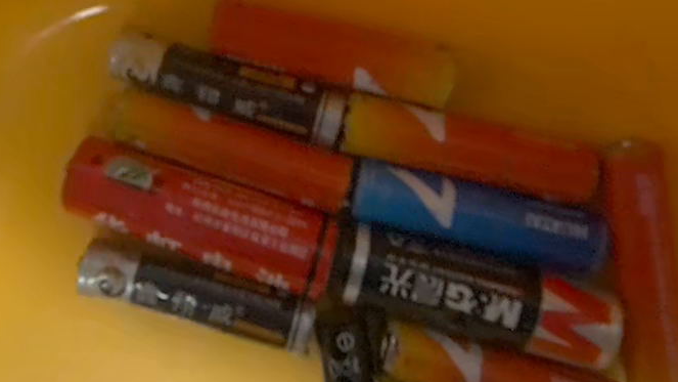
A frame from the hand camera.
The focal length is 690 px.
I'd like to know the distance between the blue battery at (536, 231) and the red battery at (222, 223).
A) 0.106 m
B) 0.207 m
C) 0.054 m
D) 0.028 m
C
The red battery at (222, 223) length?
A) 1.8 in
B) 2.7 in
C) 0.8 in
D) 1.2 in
A
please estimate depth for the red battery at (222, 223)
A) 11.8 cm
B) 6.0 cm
A
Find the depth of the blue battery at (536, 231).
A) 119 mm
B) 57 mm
A
